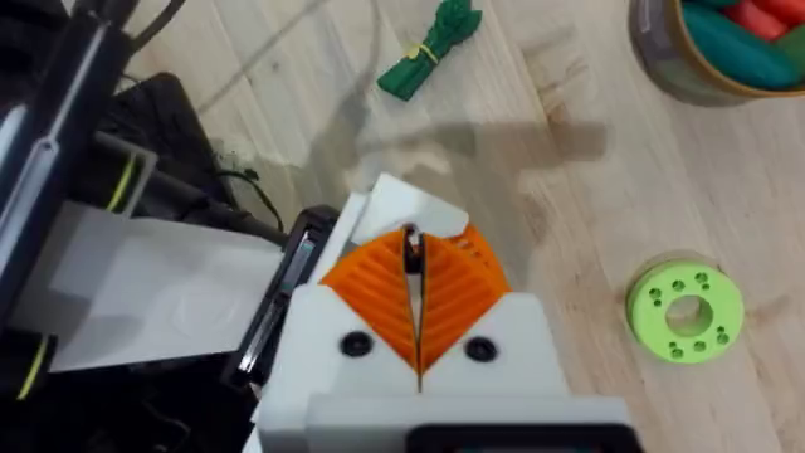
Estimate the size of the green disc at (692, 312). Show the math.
Actual size ≈ 9.1 cm
Edges: (628, 312), (742, 312)
Size in pixels = 742 − 628 = 114 px
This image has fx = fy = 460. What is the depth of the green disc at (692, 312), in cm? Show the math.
Depth = focal length × actual size / size in pixels = 460 × 9.1 / 114 = 36.7 cm
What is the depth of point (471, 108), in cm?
39.6
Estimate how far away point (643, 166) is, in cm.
39.0
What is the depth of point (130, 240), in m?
0.164
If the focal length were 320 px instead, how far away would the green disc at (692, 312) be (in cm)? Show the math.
Depth = focal length × actual size / size in pixels = 320 × 9.1 / 114 = 25.5 cm
